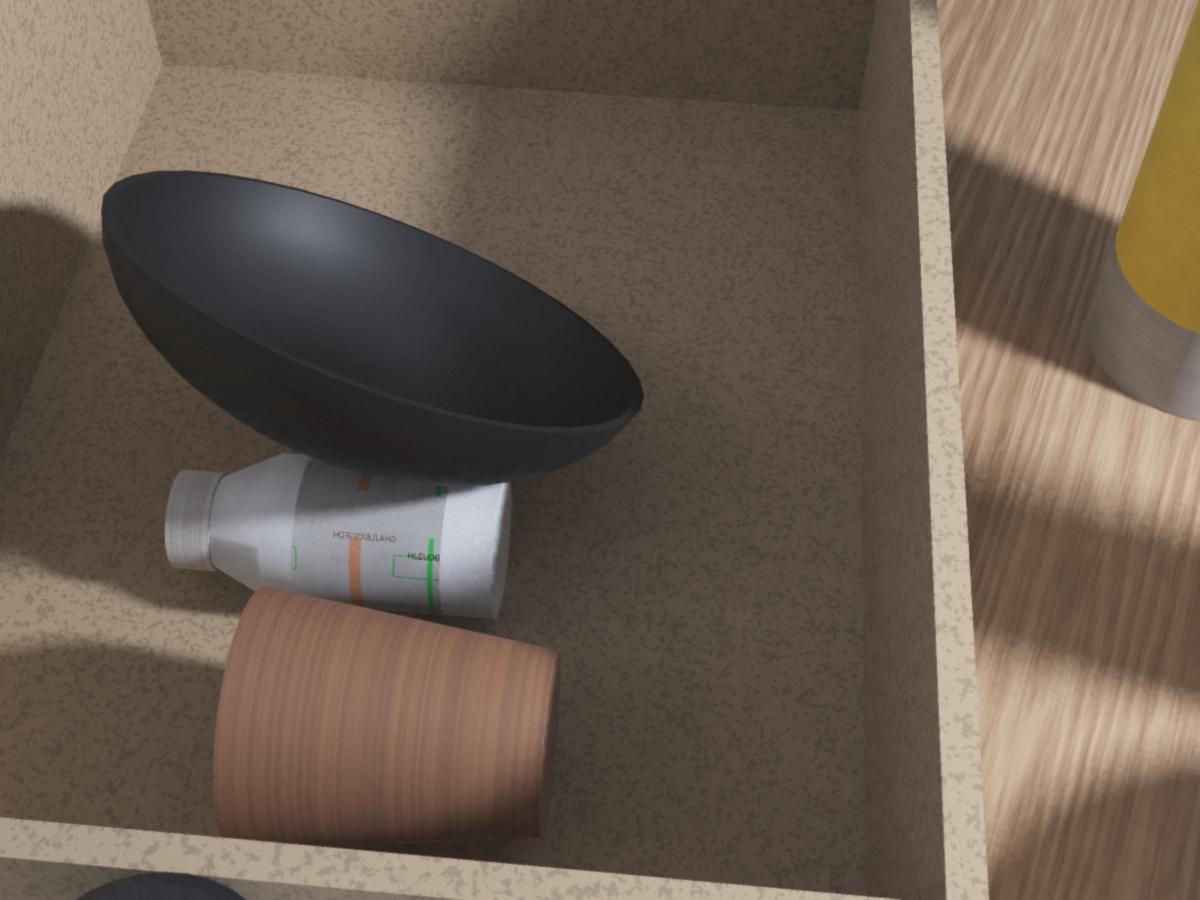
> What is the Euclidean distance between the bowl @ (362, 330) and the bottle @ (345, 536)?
9.3cm.
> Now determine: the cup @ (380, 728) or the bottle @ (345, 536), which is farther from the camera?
The bottle.
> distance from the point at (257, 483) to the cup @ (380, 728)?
10.3cm.
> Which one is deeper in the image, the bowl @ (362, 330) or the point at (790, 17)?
The point at (790, 17).
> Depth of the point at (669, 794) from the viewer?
46.5cm.
